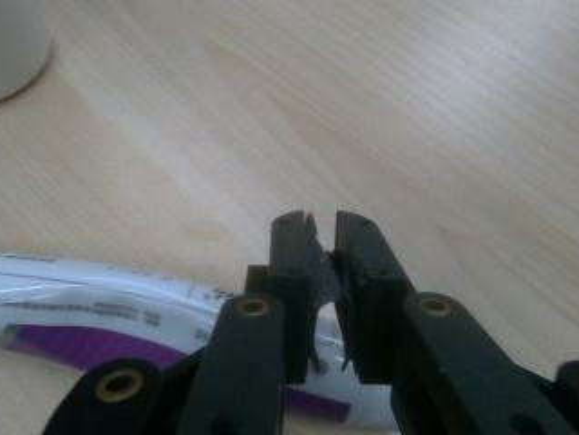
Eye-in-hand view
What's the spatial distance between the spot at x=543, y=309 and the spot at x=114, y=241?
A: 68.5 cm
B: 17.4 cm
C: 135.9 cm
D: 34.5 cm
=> B: 17.4 cm
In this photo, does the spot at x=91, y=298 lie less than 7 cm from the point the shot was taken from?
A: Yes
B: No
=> B: No
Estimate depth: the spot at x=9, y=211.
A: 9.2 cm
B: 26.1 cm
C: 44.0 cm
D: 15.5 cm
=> D: 15.5 cm
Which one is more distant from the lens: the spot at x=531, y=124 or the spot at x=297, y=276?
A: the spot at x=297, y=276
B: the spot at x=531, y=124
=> B: the spot at x=531, y=124
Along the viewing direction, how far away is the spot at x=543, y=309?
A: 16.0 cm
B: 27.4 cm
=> A: 16.0 cm
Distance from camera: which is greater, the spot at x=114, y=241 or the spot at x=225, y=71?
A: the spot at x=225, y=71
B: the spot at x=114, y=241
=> A: the spot at x=225, y=71
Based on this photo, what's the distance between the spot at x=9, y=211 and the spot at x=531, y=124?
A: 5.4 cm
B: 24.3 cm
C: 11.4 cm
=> B: 24.3 cm
